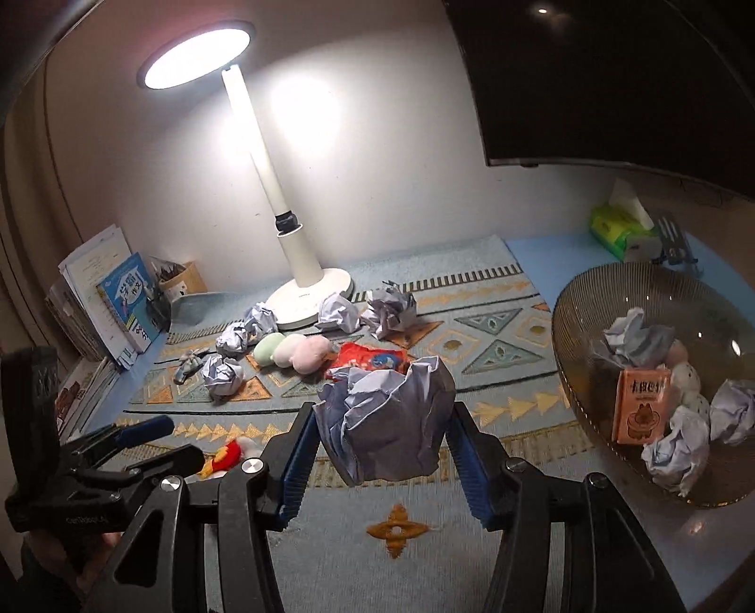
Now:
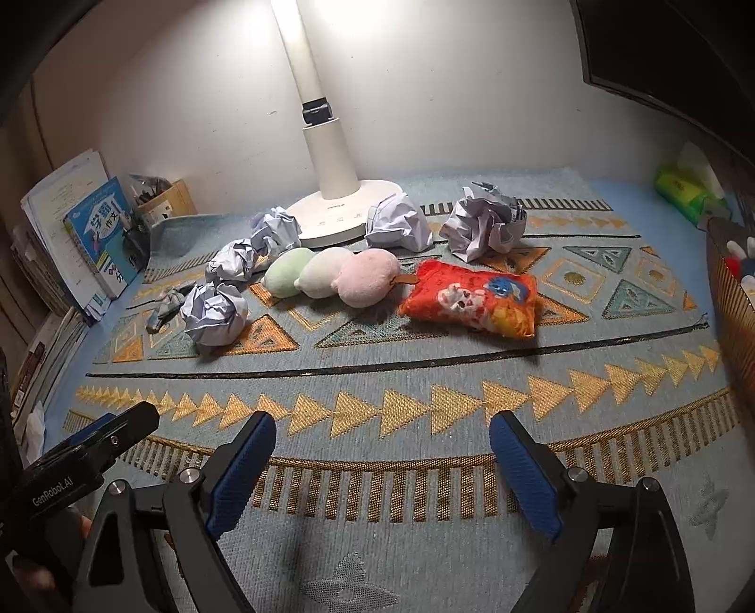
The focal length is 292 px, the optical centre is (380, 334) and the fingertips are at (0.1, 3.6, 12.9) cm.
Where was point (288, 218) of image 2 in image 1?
[267, 311]
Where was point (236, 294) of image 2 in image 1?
[235, 364]
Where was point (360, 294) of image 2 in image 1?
[304, 367]
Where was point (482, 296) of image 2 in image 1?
[364, 368]
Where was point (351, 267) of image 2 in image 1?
[300, 349]
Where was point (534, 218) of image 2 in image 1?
[444, 295]
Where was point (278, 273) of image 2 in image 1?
[261, 350]
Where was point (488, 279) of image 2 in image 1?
[372, 356]
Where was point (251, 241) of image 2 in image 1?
[245, 326]
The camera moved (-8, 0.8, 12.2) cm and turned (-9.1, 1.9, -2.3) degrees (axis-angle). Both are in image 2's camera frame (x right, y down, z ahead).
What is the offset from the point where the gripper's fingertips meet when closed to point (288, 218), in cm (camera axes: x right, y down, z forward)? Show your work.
Same point in image 1: (267, 311)
Lens distortion: too large to triangulate
Depth by eye ≈ 23.7 cm
Right of the camera ≈ -8.3 cm
Down from the camera ≈ -10.4 cm
From the fingertips = (right, down, depth) - fingertips = (-8.3, -10.4, 23.7) - (0.1, 3.6, 12.9) = (-8.4, -14.0, 10.8) cm
Between the fingers? no
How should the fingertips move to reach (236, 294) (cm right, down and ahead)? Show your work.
Same point in image 1: (235, 364)
Lens distortion: too large to triangulate
Depth by eye ≈ 20.3 cm
Right of the camera ≈ -11.1 cm
Down from the camera ≈ -3.0 cm
From the fingertips = (right, down, depth) - fingertips = (-11.1, -3.0, 20.3) - (0.1, 3.6, 12.9) = (-11.2, -6.6, 7.4) cm
Between the fingers? no
